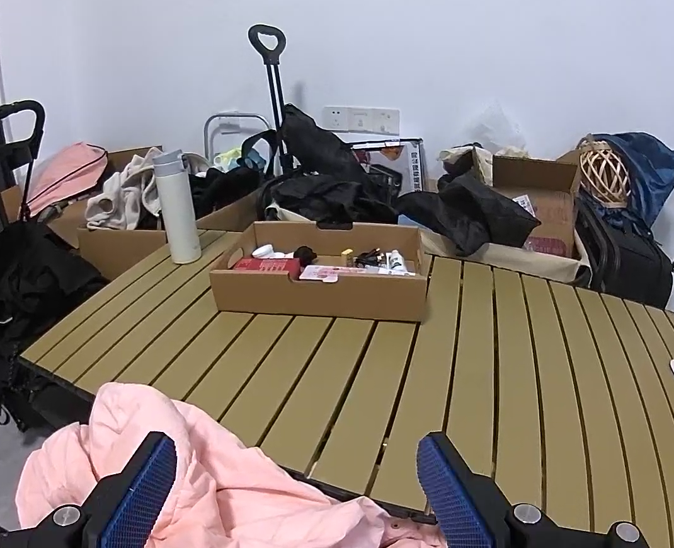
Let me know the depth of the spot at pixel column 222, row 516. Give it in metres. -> 0.262 m
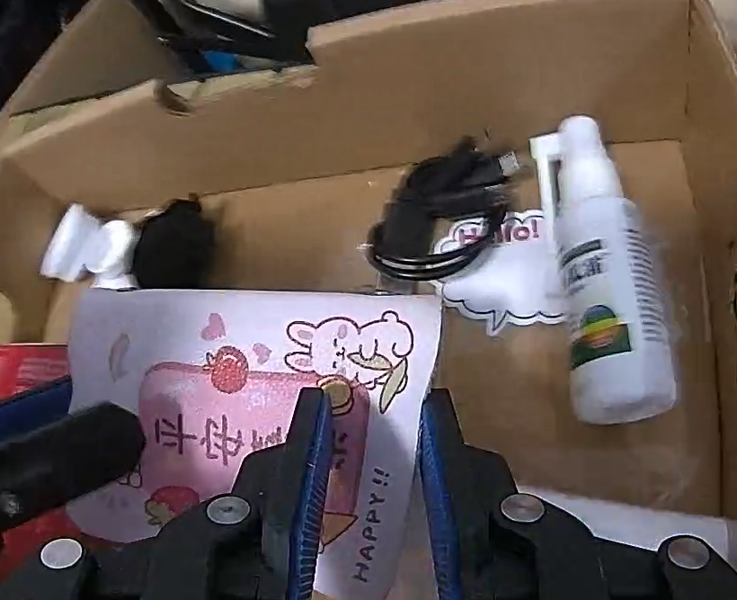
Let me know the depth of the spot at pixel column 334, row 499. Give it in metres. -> 0.121 m
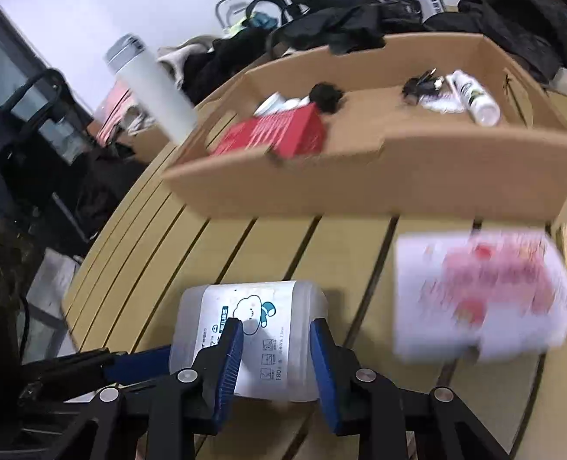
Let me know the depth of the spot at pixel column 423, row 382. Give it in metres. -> 0.107 m
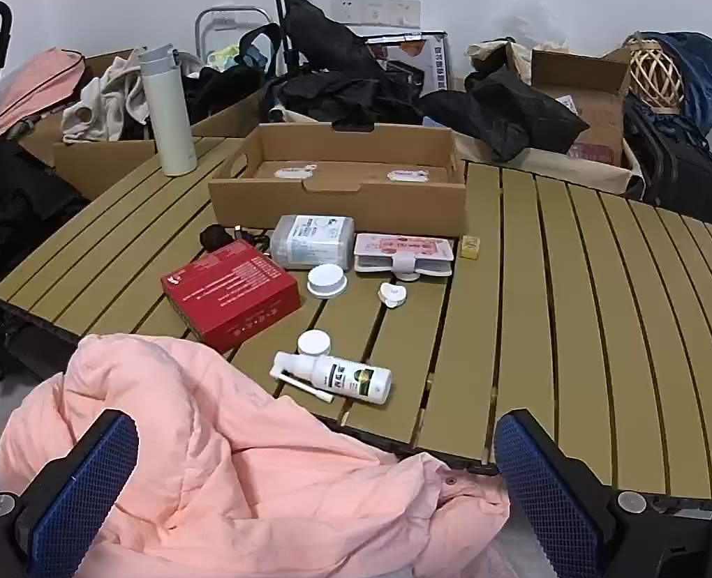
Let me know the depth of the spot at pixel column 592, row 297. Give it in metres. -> 0.445 m
